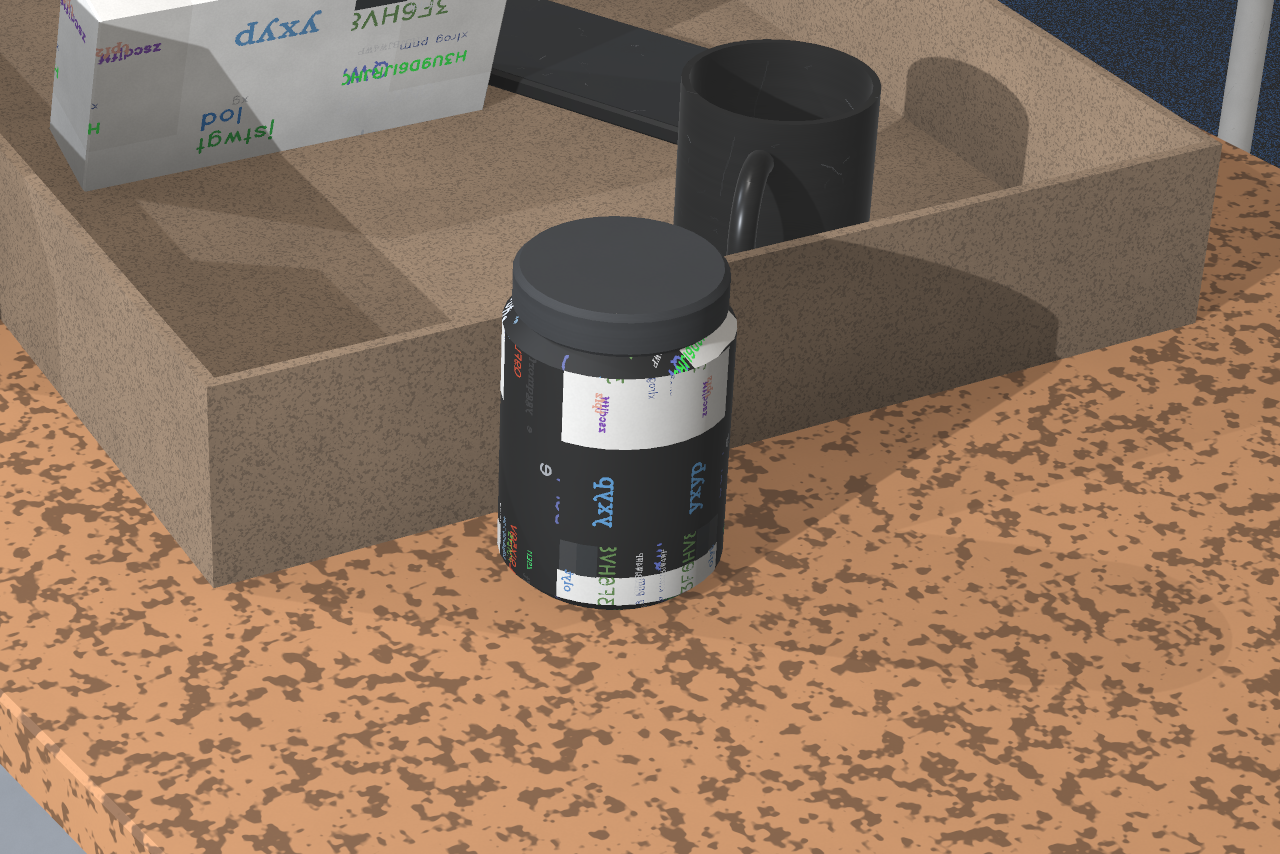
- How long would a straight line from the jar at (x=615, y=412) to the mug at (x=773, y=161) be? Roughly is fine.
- Roughly 20 centimeters.
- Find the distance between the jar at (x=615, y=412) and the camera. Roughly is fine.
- Maybe 98 centimeters.
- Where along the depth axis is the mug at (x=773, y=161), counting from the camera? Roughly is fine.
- 115 centimeters or so.
